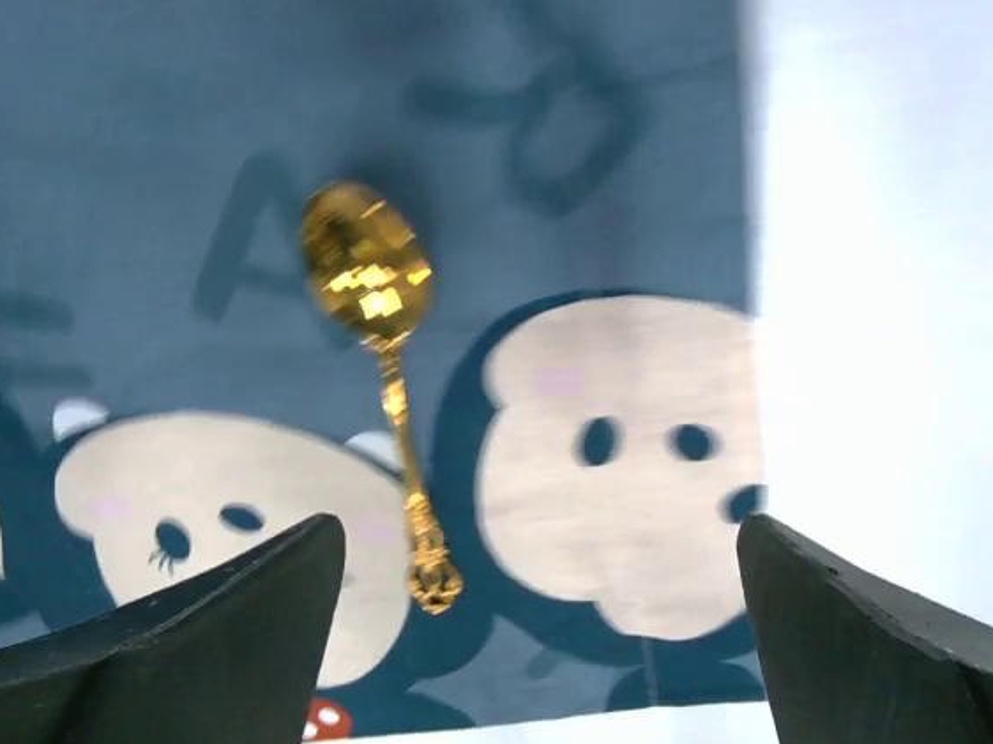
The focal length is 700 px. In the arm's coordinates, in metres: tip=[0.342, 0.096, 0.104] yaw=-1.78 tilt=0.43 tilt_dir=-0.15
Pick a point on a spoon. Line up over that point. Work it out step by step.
Spoon: at (375, 283)
Spot straight below the gripper: (549, 378)
Gap right in the image ≈ -0.048 m
Gap up in the image ≈ 0.036 m
Image right, in the arm's axes = (cos(yaw), sin(yaw)) = (cos(-1.78), sin(-1.78)) = (-0.208, -0.978)
Image up, in the arm's axes = (-sin(yaw), cos(yaw)) = (0.978, -0.208)
Move = gap right × image right + gap up × image up = -0.048 × (-0.208, -0.978) + 0.036 × (0.978, -0.208) = (0.045, 0.039) m
Target = tip + move = (0.342, 0.096) + (0.045, 0.039) = (0.387, 0.135) m
Distance to move = √(0.045² + 0.039²) = 0.060 m
Lined up to begin with (within 0.02 m)? 0.060 ≥ 0.02, so no
